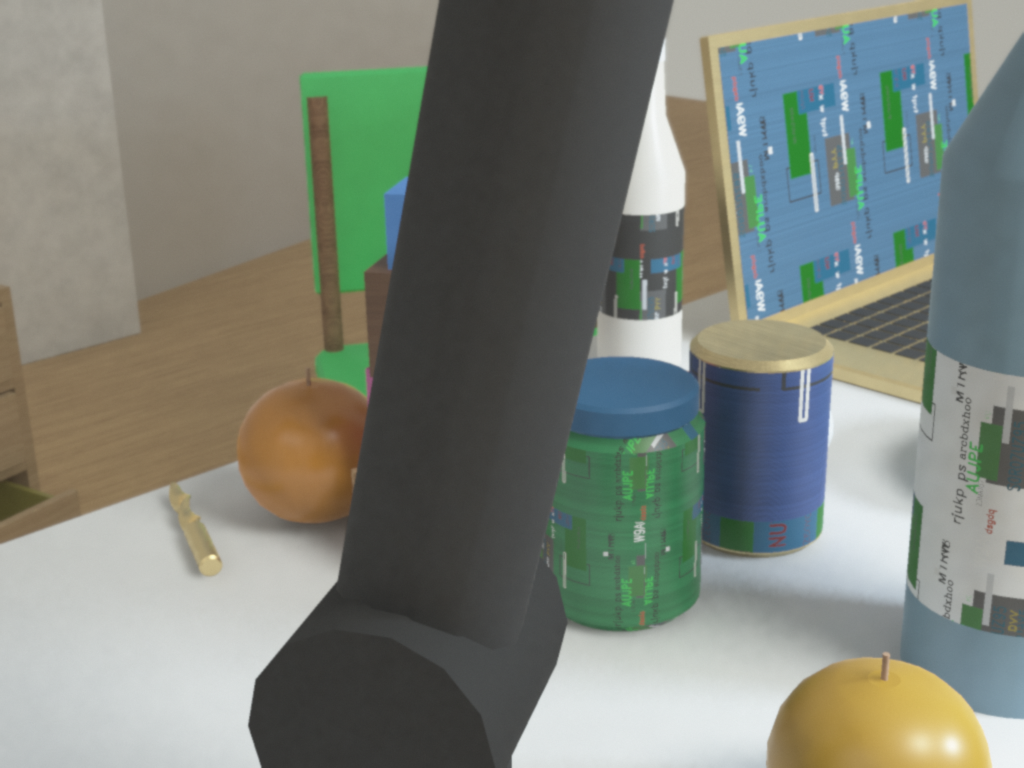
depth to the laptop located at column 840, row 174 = 43.9 inches
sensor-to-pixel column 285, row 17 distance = 163.4 inches
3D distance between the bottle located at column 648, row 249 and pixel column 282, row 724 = 24.3 inches
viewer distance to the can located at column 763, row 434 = 28.7 inches
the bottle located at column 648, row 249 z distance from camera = 38.8 inches
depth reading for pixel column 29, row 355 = 133.9 inches
